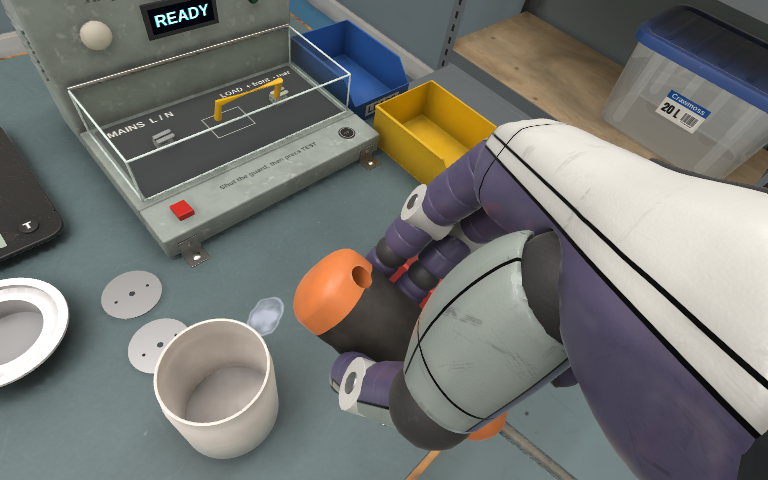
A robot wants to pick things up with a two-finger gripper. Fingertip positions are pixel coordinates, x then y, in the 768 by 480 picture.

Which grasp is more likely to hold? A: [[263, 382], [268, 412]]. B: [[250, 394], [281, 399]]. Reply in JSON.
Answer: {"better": "B", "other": "too_narrow"}

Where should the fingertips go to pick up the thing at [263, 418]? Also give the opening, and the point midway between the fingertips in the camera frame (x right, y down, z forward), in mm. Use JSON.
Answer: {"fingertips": [[150, 419], [187, 400]], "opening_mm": 28, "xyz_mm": [-164, 129, 335]}

